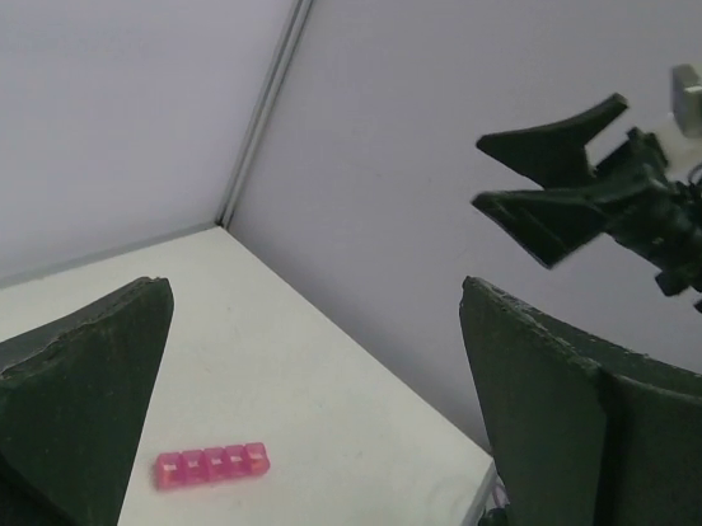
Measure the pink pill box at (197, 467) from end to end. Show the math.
Actual span ≈ 14.3 cm
Edges: (155, 473), (268, 457)
Span in pixels = √((268 - 155)² + (473 - 457)²) = 114 px
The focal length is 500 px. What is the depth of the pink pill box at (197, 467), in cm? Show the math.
Distance = focal length × actual span / span in pixels = 500 × 14.3 / 114 = 62.7 cm
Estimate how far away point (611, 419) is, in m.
0.071
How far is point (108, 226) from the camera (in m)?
0.880
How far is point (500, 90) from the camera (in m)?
0.768
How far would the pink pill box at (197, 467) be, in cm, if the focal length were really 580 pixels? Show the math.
Distance = focal length × actual span / span in pixels = 580 × 14.3 / 114 = 72.8 cm
